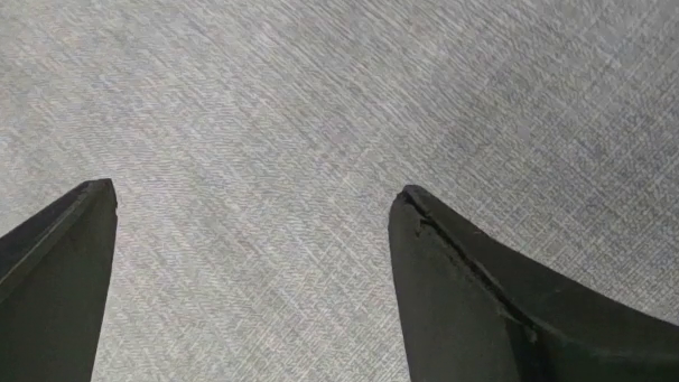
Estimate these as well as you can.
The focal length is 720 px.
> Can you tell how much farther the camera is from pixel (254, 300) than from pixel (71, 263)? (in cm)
~12.9 cm
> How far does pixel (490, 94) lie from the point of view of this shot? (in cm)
~19.3 cm
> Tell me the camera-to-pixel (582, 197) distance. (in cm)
~18.5 cm
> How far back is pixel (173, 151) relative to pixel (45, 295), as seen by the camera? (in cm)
~15.2 cm
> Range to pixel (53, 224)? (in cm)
~11.4 cm
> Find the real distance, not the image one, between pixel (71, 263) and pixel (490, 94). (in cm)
~12.1 cm
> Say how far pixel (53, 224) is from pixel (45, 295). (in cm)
~2.0 cm
